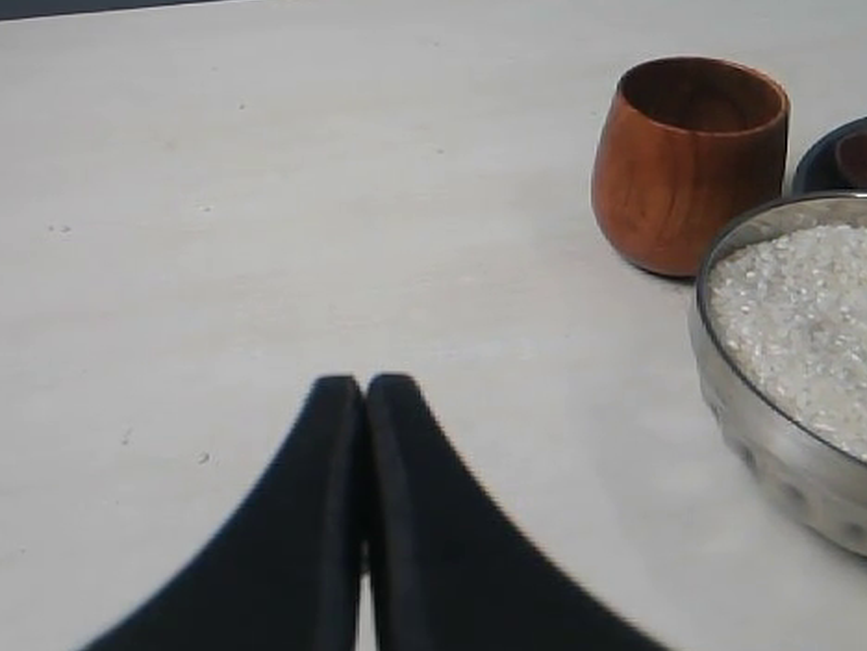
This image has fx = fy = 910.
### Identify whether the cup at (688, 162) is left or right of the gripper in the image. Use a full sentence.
The cup at (688, 162) lies to the gripper's right.

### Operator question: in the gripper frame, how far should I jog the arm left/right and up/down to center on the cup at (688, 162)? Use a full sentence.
The sideways and vertical offset from the gripper's axis to the cup at (688, 162) is 127mm to the right and 38mm down.

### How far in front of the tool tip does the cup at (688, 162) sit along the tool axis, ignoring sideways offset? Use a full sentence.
The gripper's remaining advance to be level with the cup at (688, 162) is 235mm.

